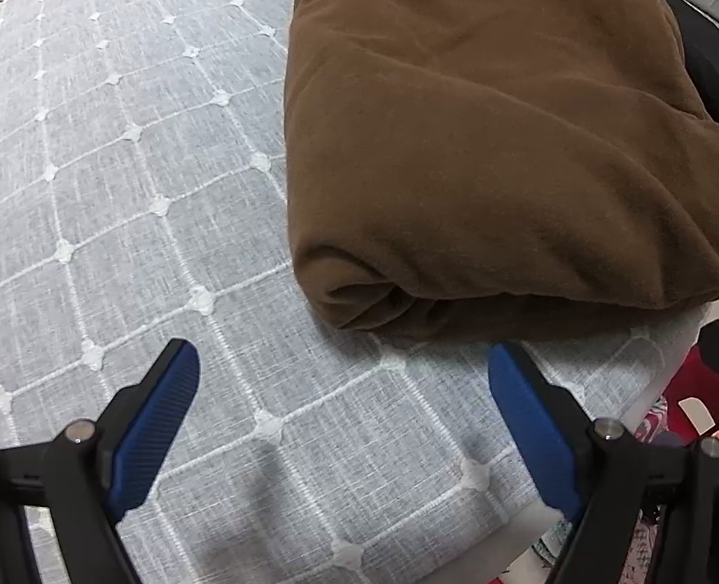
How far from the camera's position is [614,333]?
0.214 metres

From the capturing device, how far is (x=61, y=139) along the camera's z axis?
0.724ft

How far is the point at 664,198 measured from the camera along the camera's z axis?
0.129 metres

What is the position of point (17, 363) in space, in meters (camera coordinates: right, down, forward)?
(-0.178, 0.045, 0.162)

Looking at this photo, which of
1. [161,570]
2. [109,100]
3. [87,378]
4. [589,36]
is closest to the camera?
[161,570]

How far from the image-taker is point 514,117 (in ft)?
0.470

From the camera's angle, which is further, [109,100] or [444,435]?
[109,100]

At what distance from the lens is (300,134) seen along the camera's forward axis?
6.44 inches

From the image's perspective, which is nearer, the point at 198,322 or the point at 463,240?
the point at 463,240

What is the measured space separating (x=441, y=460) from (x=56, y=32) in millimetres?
486

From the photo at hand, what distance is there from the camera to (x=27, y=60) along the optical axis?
252mm

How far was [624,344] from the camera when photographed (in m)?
0.212

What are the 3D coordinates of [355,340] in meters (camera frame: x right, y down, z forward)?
(-0.002, 0.023, 0.197)

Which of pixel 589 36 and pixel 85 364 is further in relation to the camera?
pixel 589 36

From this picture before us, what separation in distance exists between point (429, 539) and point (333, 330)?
0.362 ft

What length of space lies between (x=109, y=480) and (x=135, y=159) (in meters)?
0.218

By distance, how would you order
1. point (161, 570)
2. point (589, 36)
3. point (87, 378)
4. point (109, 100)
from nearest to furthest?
1. point (161, 570)
2. point (87, 378)
3. point (589, 36)
4. point (109, 100)

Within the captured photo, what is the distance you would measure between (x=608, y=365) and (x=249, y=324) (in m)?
0.197

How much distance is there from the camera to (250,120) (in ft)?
0.799

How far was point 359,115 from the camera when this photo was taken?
0.499ft

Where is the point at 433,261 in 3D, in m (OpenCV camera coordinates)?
(0.026, -0.011, 0.144)

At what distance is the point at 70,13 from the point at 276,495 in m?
0.486

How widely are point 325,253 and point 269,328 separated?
0.063 metres
